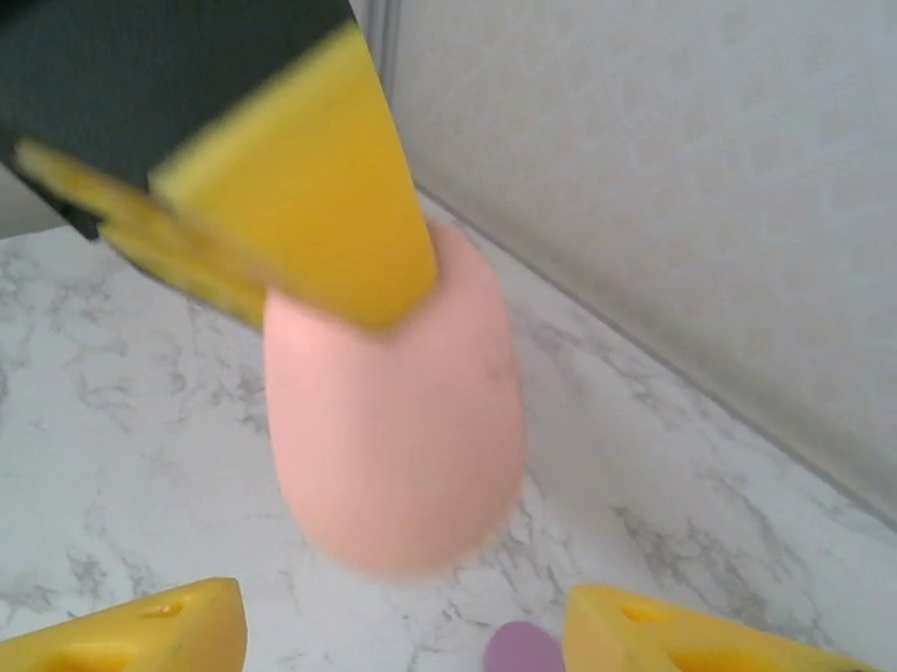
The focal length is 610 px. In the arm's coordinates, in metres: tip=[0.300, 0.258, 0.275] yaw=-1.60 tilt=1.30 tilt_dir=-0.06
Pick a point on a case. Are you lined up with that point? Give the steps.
Case: at (394, 420)
Where the gripper would land if lowered straight down: (410, 601)
Error right in the picture ≈ -0.004 m
Error up in the picture ≈ 0.015 m
Picture right, in the arm's axes = (cos(yaw), sin(yaw)) = (cos(-1.60), sin(-1.60)) = (-0.029, -1.000)
Picture up, in the arm's axes = (-sin(yaw), cos(yaw)) = (1.000, -0.029)
Move = error right · picture right + error up · picture up = -0.004 · (-0.029, -1.000) + 0.015 · (1.000, -0.029) = (0.015, 0.004) m
New position = tip + move = (0.300, 0.258) + (0.015, 0.004) = (0.315, 0.262) m
Distance to move = √(0.015² + 0.004²) = 0.016 m
Lined up (within 0.02 m)? 0.016 < 0.02, so yes
